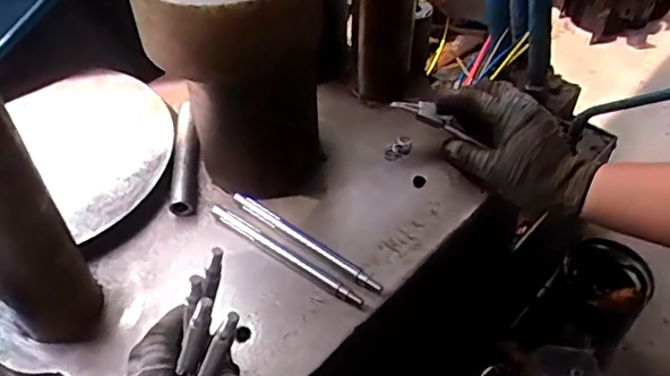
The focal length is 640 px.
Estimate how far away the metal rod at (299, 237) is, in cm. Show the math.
Opposite edges: (233, 195), (382, 290)
True size ≈ 15.6 cm
Apparent size = √((382 - 233)² + (290 - 195)²) = 177 px
Distance from the camera = focal length × true size / apparent size = 640 × 15.6 / 177 = 56.4 cm
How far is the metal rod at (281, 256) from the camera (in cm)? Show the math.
Opposite edges: (211, 208), (363, 306)
True size ≈ 15.7 cm
Apparent size = √((363 - 211)² + (306 - 208)²) = 181 px
Distance from the camera = focal length × true size / apparent size = 640 × 15.7 / 181 = 55.5 cm
